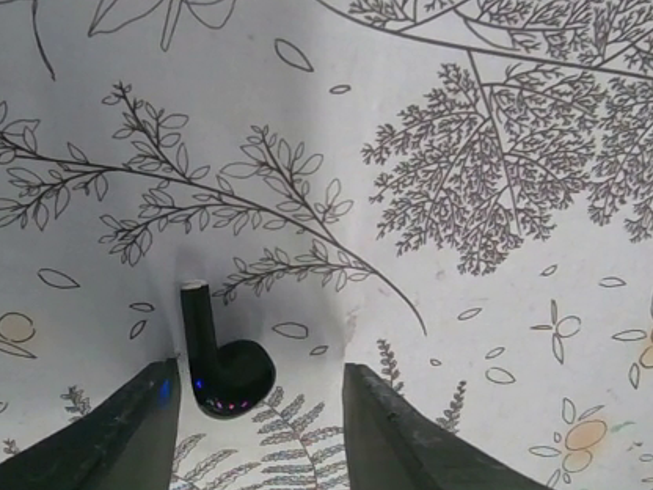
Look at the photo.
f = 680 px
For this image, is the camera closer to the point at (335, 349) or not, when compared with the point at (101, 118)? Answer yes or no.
No.
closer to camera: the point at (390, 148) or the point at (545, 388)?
The point at (390, 148).
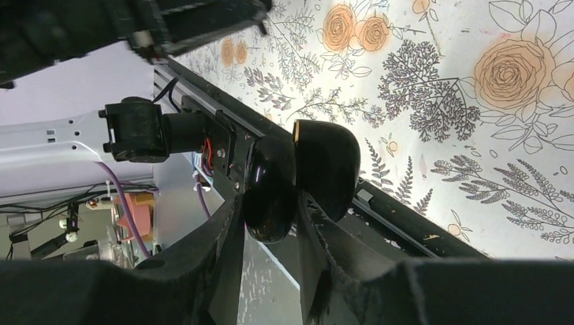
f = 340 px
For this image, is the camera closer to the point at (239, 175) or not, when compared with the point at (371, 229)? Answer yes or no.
No.
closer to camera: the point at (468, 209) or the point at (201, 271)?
The point at (201, 271).
